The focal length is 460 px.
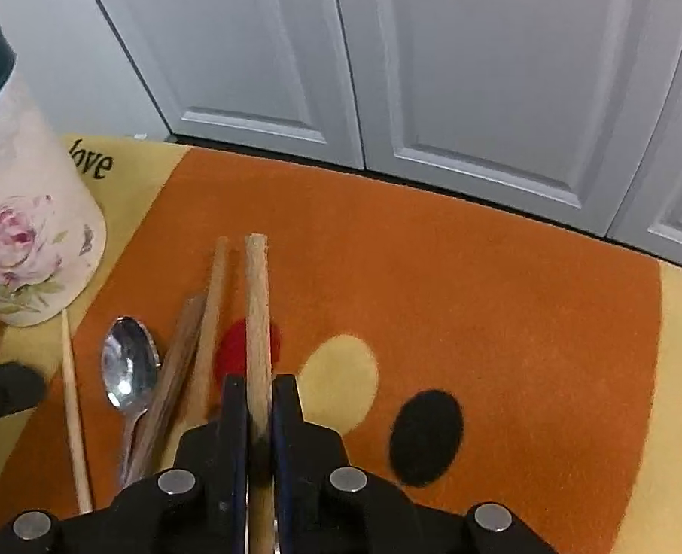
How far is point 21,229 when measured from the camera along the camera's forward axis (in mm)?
163

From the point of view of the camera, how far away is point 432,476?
0.155m

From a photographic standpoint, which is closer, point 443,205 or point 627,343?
point 627,343

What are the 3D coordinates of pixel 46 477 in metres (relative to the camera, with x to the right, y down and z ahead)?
(-0.129, 0.094, 0.165)

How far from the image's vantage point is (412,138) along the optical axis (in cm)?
71.5

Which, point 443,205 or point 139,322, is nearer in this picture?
point 139,322

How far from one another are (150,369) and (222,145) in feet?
2.730

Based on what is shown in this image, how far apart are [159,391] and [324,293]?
0.081 metres

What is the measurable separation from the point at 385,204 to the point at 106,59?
766 mm

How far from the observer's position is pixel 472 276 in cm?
19.4

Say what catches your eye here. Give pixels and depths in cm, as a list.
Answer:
- thicker wooden chopstick (257, 310): 14.1 cm
- spoon (129, 363): 18.0 cm

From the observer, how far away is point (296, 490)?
79 millimetres

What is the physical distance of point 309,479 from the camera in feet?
0.270

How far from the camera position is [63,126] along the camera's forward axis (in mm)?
677

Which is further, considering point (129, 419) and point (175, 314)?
point (175, 314)

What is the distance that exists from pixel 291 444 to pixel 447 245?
13.3 cm

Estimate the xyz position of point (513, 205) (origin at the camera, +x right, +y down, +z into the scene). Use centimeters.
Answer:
(29.3, -11.6, 73.5)

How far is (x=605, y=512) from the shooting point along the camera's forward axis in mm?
137
